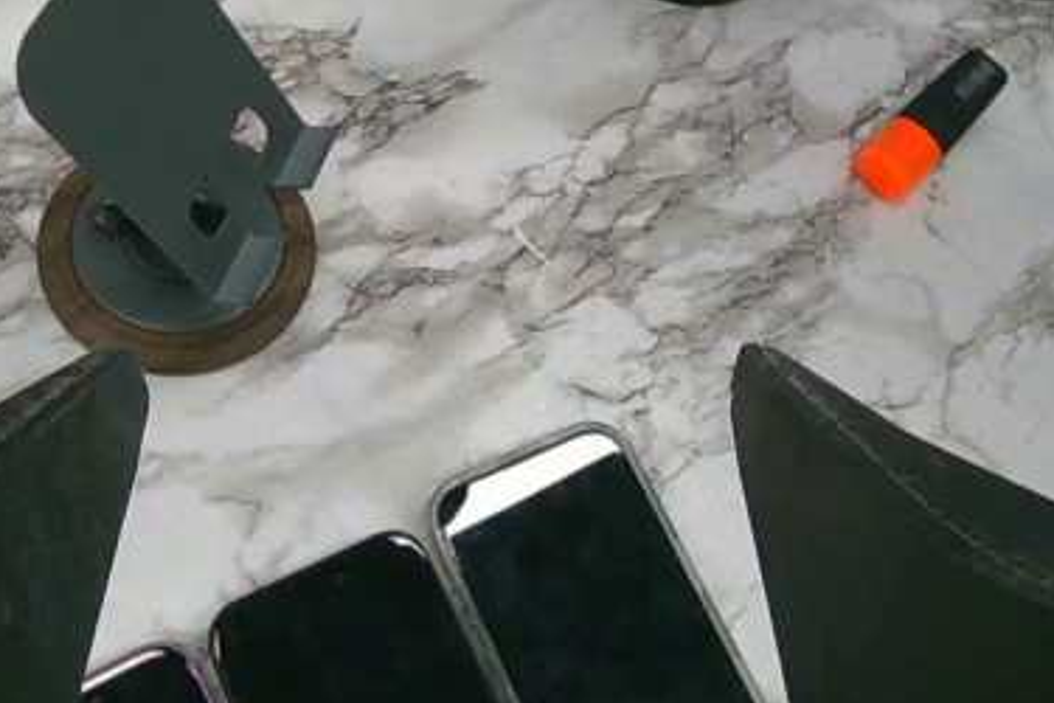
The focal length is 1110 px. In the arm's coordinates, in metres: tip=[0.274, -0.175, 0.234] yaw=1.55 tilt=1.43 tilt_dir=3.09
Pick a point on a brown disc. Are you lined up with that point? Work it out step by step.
Brown disc: pixel (175, 347)
Where the gripper would land if lowered vertically: (301, 664)
Offset right in the picture ~ -0.050 m
Offset up in the picture ~ 0.098 m
Picture right, in the arm's axes = (cos(yaw), sin(yaw)) = (cos(1.55), sin(1.55)) = (0.021, 1.000)
Picture up, in the arm's axes = (-sin(yaw), cos(yaw)) = (-1.000, 0.021)
Move = offset right * picture right + offset up * picture up = -0.050 * (0.021, 1.000) + 0.098 * (-1.000, 0.021) = (-0.099, -0.048) m
New position = tip + move = (0.274, -0.175) + (-0.099, -0.048) = (0.175, -0.223) m
Distance to move = sqrt((-0.099)**2 + (-0.048)**2) = 0.110 m
Lined up (within 0.02 m)? 0.110 >= 0.02, so no
